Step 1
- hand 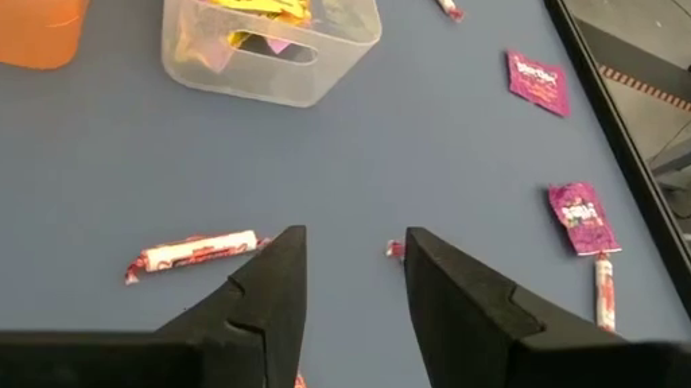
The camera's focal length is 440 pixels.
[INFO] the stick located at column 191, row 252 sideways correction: Left 8.1 centimetres
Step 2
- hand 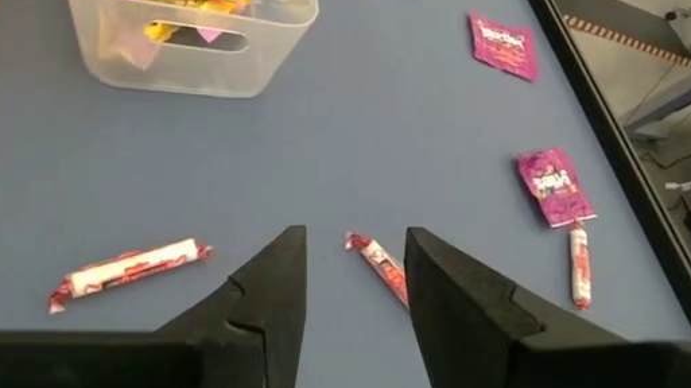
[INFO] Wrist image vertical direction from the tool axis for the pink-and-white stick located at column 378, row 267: Down
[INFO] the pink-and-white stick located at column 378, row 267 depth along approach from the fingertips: 15.0 centimetres
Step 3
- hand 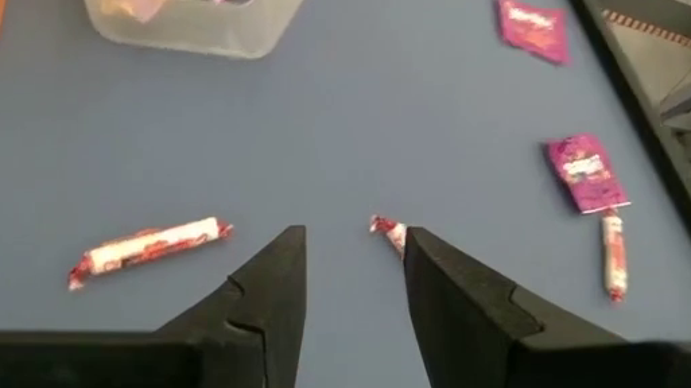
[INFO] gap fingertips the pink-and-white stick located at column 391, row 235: 17.5 centimetres
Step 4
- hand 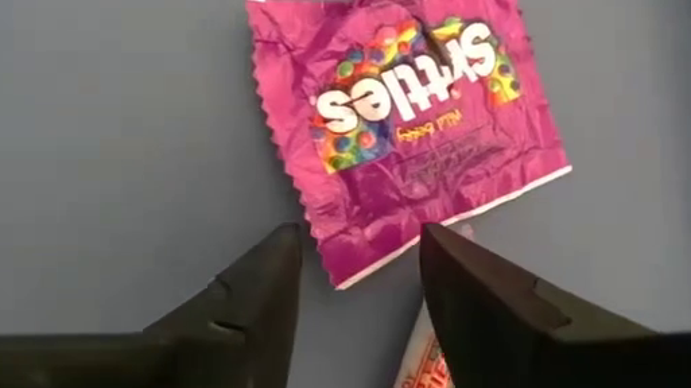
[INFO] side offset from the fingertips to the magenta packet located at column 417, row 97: Right 1.5 centimetres
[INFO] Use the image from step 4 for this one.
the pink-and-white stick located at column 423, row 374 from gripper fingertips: 3.7 centimetres
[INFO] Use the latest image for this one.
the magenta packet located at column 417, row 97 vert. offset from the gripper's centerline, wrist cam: Up 3.3 centimetres
